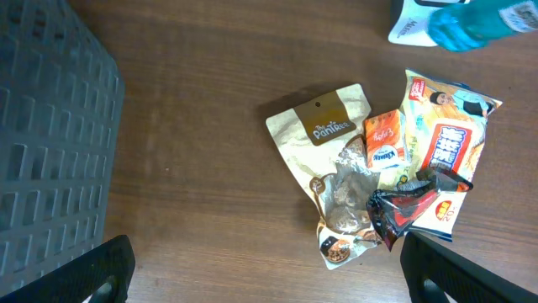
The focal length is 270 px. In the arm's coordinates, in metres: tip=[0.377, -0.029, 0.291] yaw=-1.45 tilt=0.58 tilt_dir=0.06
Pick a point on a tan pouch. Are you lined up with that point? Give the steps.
Tan pouch: pixel (324, 126)
Spot straight below the gripper: (260, 201)
Gap right in the picture ≈ 0.085 m
Gap up in the picture ≈ 0.104 m
Picture right, in the arm's axes = (cos(yaw), sin(yaw)) = (cos(-1.45), sin(-1.45)) = (0.121, -0.993)
Picture up, in the arm's axes = (-sin(yaw), cos(yaw)) = (0.993, 0.121)
Move = gap right * picture right + gap up * picture up = 0.085 * (0.121, -0.993) + 0.104 * (0.993, 0.121) = (0.114, -0.072) m
Target = tip + move = (0.377, -0.029) + (0.114, -0.072) = (0.491, -0.101) m
Length of the move = sqrt(0.114^2 + (-0.072)^2) = 0.135 m
Lined up (within 0.02 m)? 0.135 >= 0.02, so no
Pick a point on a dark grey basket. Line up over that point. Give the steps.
Dark grey basket: pixel (50, 126)
Spot straight below the gripper: (260, 201)
Gap right in the picture ≈ -0.192 m
Gap up in the picture ≈ 0.073 m
Picture right, in the arm's axes = (cos(yaw), sin(yaw)) = (cos(-1.45), sin(-1.45)) = (0.121, -0.993)
Picture up, in the arm's axes = (-sin(yaw), cos(yaw)) = (0.993, 0.121)
Move = gap right * picture right + gap up * picture up = -0.192 * (0.121, -0.993) + 0.073 * (0.993, 0.121) = (0.049, 0.199) m
Target = tip + move = (0.377, -0.029) + (0.049, 0.199) = (0.426, 0.170) m
Length of the move = sqrt(0.049^2 + 0.199^2) = 0.205 m
Lined up already (within 0.02 m)? 0.205 >= 0.02, so no
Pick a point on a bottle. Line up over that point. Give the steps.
Bottle: pixel (479, 20)
Spot straight below the gripper: (260, 201)
Gap right in the picture ≈ 0.216 m
Gap up in the picture ≈ 0.189 m
Picture right, in the arm's axes = (cos(yaw), sin(yaw)) = (cos(-1.45), sin(-1.45)) = (0.121, -0.993)
Picture up, in the arm's axes = (-sin(yaw), cos(yaw)) = (0.993, 0.121)
Move = gap right * picture right + gap up * picture up = 0.216 * (0.121, -0.993) + 0.189 * (0.993, 0.121) = (0.214, -0.192) m
Target = tip + move = (0.377, -0.029) + (0.214, -0.192) = (0.591, -0.221) m
Length of the move = sqrt(0.214^2 + (-0.192)^2) = 0.288 m
Lined up already (within 0.02 m)? 0.288 >= 0.02, so no
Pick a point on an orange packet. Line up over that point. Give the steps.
Orange packet: pixel (386, 140)
Spot straight below the gripper: (260, 201)
Gap right in the picture ≈ 0.162 m
Gap up in the picture ≈ 0.082 m
Picture right, in the arm's axes = (cos(yaw), sin(yaw)) = (cos(-1.45), sin(-1.45)) = (0.121, -0.993)
Picture up, in the arm's axes = (-sin(yaw), cos(yaw)) = (0.993, 0.121)
Move = gap right * picture right + gap up * picture up = 0.162 * (0.121, -0.993) + 0.082 * (0.993, 0.121) = (0.101, -0.151) m
Target = tip + move = (0.377, -0.029) + (0.101, -0.151) = (0.478, -0.180) m
Length of the move = sqrt(0.101^2 + (-0.151)^2) = 0.182 m
Lined up already (within 0.02 m)? 0.182 >= 0.02, so no
